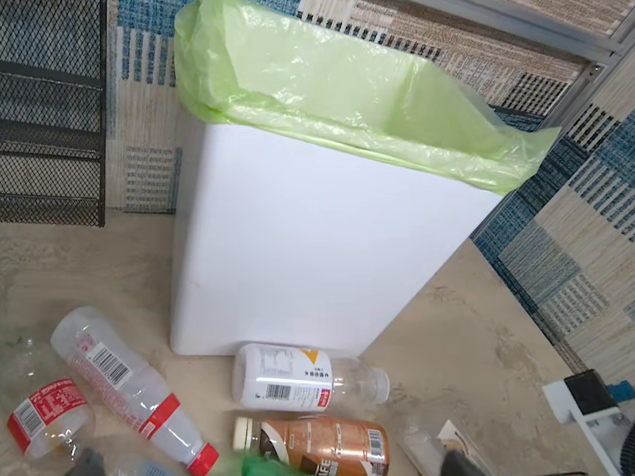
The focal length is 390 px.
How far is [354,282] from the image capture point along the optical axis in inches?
16.08

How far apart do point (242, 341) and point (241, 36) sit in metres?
0.32

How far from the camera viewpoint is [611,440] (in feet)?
1.03

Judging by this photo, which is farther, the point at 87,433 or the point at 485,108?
the point at 485,108

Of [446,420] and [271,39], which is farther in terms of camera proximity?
[446,420]

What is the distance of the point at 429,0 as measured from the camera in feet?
1.66

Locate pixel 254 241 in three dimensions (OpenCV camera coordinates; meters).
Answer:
(-0.058, 0.003, 0.336)

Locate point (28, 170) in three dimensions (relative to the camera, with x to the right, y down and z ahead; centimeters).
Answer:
(-38.9, -8.5, 48.4)

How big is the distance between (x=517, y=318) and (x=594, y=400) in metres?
0.44

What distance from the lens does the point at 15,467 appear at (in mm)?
321

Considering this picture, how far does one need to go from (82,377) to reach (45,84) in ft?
1.06

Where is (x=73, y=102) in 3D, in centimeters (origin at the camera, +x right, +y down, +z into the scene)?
(-30.5, -15.7, 45.6)

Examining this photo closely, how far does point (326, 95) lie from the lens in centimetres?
46.8

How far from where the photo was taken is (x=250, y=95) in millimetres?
253

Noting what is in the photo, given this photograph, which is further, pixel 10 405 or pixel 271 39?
pixel 271 39

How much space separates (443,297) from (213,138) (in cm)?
56.3

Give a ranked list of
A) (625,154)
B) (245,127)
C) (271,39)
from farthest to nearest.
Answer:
(625,154) → (271,39) → (245,127)

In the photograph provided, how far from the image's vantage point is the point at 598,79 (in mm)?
725

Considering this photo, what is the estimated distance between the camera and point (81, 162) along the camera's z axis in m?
0.50

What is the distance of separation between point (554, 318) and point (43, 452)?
84.6 cm

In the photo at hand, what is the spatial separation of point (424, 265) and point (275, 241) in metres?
0.17

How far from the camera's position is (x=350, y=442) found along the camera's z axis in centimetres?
39.9

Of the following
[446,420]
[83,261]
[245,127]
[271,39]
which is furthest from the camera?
[446,420]
